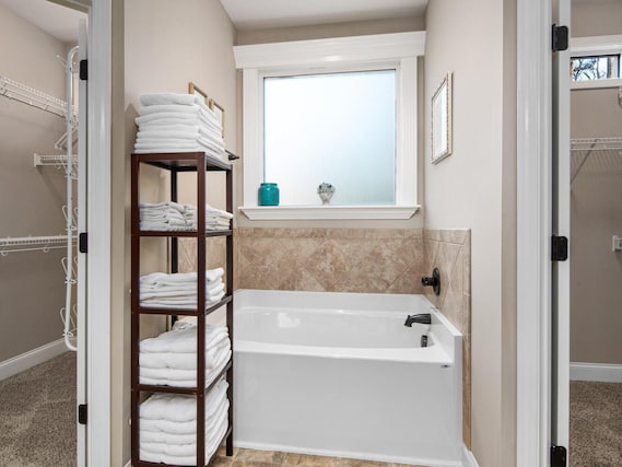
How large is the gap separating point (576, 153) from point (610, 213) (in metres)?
0.47

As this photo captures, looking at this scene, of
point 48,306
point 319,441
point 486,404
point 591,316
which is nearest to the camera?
point 486,404

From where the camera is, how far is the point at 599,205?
7.72 ft

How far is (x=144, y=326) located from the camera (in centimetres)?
152

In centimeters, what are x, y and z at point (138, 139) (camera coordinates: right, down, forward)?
(-73, -40, 145)

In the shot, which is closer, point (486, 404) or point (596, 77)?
point (486, 404)

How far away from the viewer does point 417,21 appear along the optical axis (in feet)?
8.74

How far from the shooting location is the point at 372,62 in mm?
2767

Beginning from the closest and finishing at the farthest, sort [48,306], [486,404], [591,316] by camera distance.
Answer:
[486,404] < [591,316] < [48,306]

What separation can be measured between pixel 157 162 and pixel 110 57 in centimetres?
44

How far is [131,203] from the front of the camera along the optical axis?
1400 mm

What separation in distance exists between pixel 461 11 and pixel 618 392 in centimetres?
251

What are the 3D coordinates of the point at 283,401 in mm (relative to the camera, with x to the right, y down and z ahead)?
(-138, 844, 1722)

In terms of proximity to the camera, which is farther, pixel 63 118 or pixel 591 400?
pixel 63 118

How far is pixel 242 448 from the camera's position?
1.74 meters

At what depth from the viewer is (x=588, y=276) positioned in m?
2.37

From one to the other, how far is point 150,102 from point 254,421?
5.21ft

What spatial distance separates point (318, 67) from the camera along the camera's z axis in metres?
2.82

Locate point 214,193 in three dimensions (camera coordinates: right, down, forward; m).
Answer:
(-0.67, -0.28, 2.37)

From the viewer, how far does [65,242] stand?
288cm

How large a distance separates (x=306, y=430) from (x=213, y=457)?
0.47 meters

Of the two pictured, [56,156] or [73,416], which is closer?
[73,416]

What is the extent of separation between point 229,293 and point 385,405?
93 centimetres
